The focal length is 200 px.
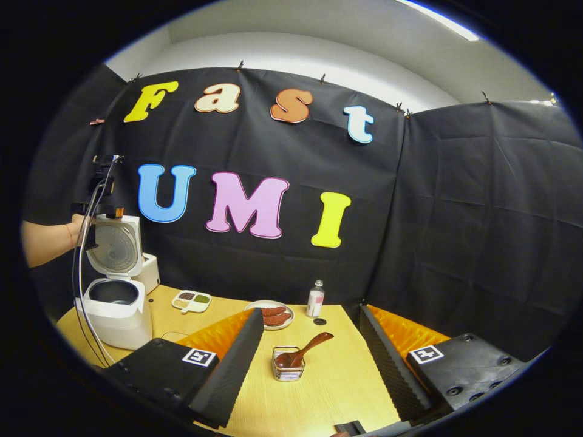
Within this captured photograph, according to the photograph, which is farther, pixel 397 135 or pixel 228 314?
pixel 397 135

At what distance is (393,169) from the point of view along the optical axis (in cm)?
99.9

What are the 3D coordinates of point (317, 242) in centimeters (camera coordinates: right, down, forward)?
(12.6, 13.1, 92.2)

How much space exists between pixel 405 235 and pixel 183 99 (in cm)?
147.0

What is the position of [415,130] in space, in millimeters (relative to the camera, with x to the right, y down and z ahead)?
(758, -645, 921)

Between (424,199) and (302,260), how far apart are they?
712mm

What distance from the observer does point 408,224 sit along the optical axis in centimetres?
88.0

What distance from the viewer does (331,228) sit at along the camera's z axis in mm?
928

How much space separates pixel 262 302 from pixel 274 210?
0.468 metres

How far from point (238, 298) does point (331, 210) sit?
2.250 feet

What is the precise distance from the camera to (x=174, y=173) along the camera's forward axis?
804mm

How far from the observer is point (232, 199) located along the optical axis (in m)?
0.856

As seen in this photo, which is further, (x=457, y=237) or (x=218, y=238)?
(x=218, y=238)

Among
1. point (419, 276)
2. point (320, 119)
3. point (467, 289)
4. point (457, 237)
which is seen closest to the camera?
point (467, 289)

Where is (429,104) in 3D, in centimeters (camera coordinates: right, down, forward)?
(118.7, -119.4, 110.7)

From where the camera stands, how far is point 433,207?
0.753m

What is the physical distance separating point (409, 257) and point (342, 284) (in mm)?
392

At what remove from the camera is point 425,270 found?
712mm

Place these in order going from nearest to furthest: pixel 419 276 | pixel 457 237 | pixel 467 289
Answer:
pixel 467 289 → pixel 457 237 → pixel 419 276

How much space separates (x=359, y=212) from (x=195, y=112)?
1.063 m

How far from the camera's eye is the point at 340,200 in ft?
3.046

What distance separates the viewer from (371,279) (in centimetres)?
98.9

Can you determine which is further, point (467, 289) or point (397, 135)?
point (397, 135)
